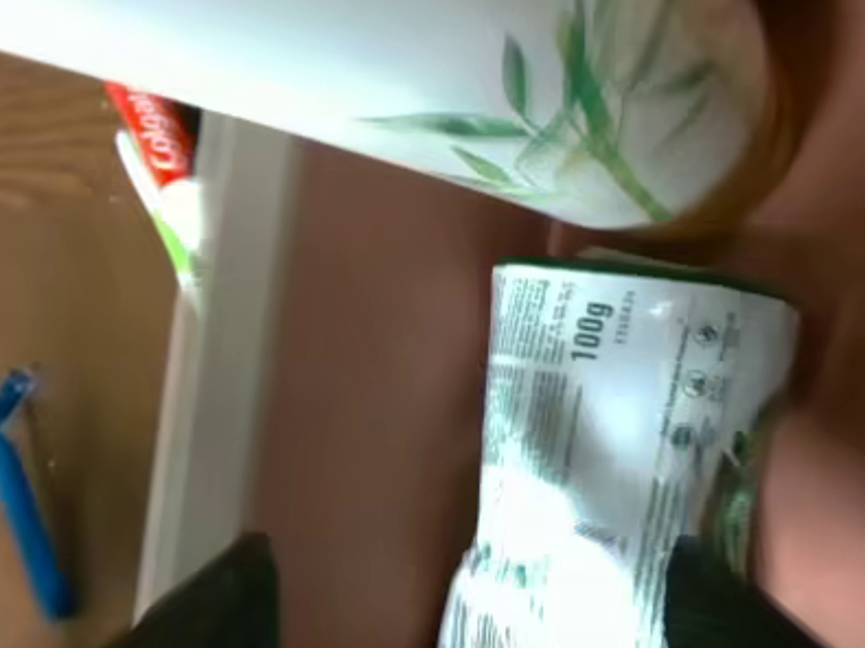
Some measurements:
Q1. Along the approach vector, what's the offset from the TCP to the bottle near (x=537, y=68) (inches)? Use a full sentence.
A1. Along the tool axis, the bottle near (x=537, y=68) sits beyond the tool tip by 0.4 inches.

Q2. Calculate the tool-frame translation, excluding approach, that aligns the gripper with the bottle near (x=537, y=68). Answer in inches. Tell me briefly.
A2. Move the gripper 0.3 inches right and 2.6 inches up.

